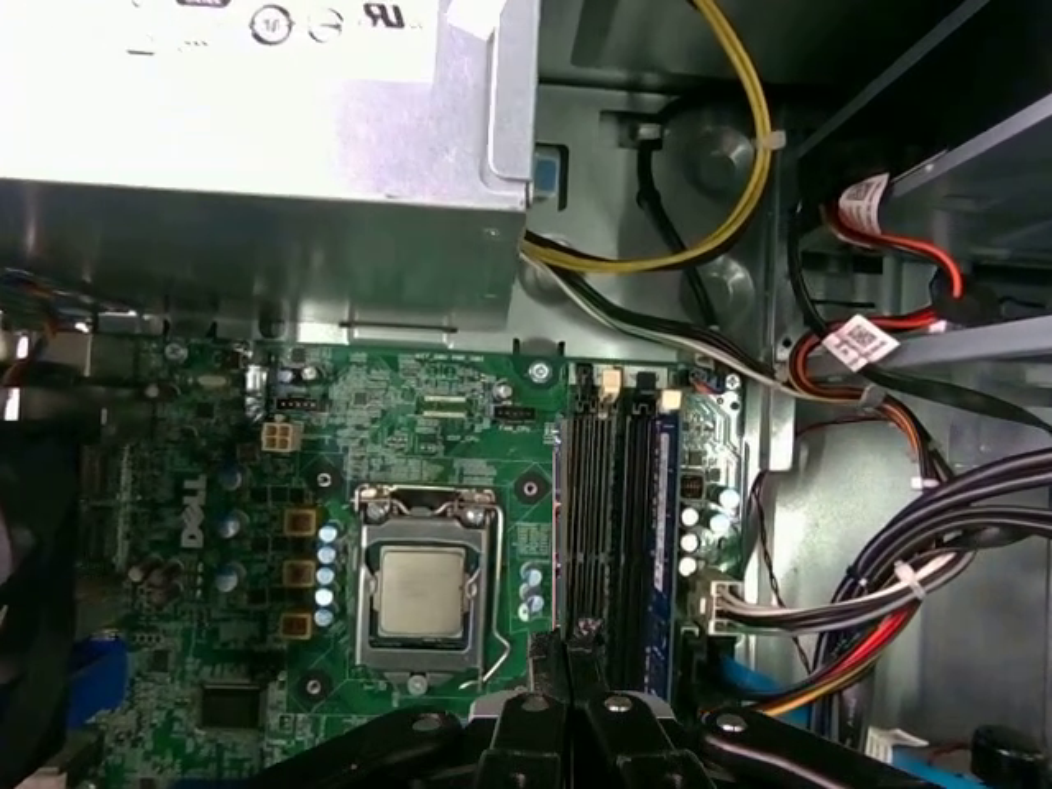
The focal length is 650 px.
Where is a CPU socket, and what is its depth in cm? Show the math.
Location: (424, 571)
Edge pixels: (422, 672), (430, 488)
Apparent size = √((430 - 422)² + (672 - 488)²) = 184 px
Real size ≈ 6.6 cm
Distance = focal length · real size / apparent size = 650 · 6.6 / 184 = 23.3 cm
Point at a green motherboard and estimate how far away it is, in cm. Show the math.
Location: (280, 452)
Edge pixels: (113, 562), (557, 579)
Apparent size = √((557 - 113)² + (579 - 562)²) = 444 px
Real size ≈ 16.0 cm
Distance = focal length · real size / apparent size = 650 · 16.0 / 444 = 23.4 cm
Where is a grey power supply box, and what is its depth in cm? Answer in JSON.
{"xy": [239, 160], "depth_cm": 9.8}
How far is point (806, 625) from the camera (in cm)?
20.1
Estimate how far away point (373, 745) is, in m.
0.099
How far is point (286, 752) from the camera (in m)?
0.235
